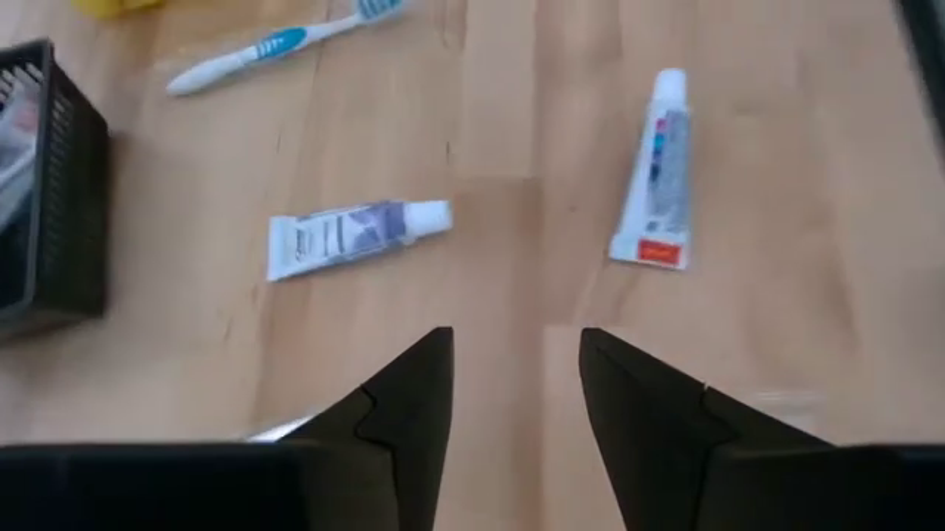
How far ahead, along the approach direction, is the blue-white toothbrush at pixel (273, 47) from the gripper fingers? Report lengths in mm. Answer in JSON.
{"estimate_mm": 220}
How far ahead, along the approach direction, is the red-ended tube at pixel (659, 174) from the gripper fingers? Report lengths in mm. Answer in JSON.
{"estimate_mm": 133}
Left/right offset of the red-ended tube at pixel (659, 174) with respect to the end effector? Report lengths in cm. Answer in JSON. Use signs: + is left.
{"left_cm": -7.6}
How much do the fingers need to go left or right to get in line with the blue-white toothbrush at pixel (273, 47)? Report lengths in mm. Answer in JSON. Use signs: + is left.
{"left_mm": 134}
